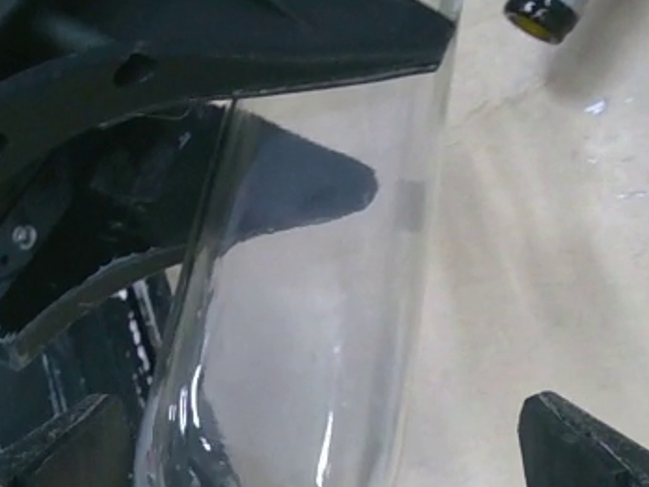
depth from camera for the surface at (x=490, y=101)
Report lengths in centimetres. About 37 cm
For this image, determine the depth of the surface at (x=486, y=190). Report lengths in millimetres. About 361 mm
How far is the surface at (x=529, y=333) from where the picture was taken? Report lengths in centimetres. About 34 cm
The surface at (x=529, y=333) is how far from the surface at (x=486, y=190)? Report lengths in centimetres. About 7 cm
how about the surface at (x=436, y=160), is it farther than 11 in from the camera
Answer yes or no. Yes
